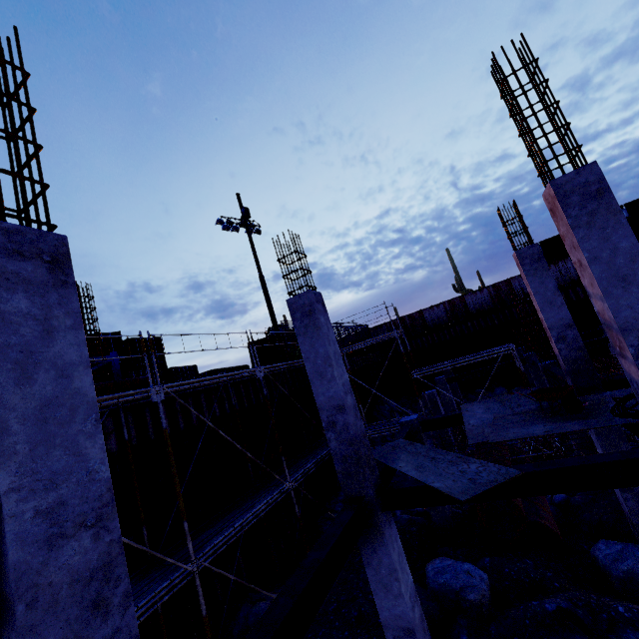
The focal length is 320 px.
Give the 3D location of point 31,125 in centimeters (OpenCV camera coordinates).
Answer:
(-260, -175, 288)

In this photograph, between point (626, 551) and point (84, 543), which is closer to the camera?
point (84, 543)

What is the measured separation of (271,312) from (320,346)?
41.5 ft

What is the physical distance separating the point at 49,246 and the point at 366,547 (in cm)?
672

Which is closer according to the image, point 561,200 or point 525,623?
point 561,200

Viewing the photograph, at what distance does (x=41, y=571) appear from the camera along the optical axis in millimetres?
1923

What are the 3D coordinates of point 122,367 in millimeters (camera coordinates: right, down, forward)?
(-11630, 2856, 18844)

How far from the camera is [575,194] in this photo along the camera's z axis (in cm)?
474

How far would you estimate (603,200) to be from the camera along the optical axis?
4594mm

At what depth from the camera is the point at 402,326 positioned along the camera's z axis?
3259 cm

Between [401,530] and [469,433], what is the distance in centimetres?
515

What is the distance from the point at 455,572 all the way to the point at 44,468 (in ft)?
29.6

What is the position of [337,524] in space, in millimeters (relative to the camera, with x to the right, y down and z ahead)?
(303, 3366, 5242)

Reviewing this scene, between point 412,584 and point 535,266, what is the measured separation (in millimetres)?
8487

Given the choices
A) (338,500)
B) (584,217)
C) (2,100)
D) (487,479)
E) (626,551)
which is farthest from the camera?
(338,500)

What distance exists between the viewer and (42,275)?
2.47 metres

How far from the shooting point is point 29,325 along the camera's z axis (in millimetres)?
2291

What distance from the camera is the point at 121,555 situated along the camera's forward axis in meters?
2.29

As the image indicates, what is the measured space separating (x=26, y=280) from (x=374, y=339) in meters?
14.5

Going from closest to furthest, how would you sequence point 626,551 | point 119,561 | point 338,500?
1. point 119,561
2. point 626,551
3. point 338,500

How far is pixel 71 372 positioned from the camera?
242cm

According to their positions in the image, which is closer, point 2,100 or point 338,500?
point 2,100

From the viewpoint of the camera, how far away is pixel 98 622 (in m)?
2.06
